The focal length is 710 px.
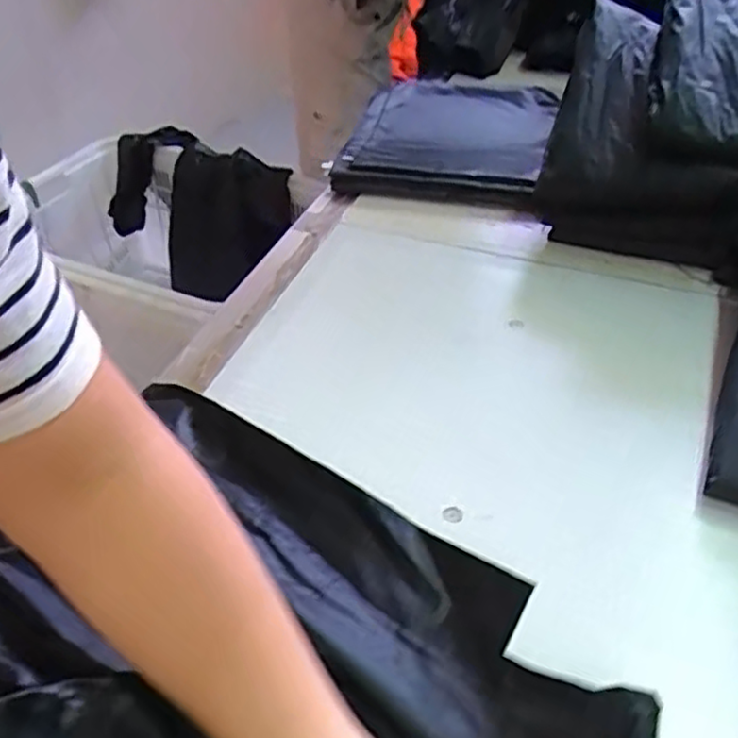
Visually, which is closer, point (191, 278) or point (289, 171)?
point (289, 171)

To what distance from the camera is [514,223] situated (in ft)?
2.682

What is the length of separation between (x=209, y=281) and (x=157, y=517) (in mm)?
1656

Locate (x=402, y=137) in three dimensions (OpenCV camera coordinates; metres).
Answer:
(0.048, -0.332, 1.017)

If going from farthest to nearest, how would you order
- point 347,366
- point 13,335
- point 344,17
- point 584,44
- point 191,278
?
point 191,278, point 344,17, point 584,44, point 347,366, point 13,335

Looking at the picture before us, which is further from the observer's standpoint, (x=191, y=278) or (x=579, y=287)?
(x=191, y=278)

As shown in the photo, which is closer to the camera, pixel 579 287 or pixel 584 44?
pixel 579 287

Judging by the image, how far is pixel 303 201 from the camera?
1.758 meters

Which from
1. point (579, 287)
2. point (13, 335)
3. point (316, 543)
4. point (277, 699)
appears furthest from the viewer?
point (579, 287)

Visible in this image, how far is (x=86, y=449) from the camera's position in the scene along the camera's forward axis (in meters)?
0.313

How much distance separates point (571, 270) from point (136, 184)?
5.075ft

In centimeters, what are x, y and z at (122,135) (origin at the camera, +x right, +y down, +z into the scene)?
(-68.1, -64.5, 195.6)

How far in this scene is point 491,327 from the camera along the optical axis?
0.692 m

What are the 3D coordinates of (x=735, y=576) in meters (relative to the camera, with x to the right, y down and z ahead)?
(0.248, 0.140, 0.481)

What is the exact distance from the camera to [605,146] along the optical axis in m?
0.758

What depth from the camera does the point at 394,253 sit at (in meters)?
0.789

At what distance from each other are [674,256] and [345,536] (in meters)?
0.485

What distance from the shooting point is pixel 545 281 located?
74.6 cm

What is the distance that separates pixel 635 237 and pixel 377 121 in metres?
0.453

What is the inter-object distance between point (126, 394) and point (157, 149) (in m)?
1.790

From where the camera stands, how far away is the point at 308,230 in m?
0.817

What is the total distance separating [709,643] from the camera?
48.4 centimetres

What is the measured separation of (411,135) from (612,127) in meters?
0.337
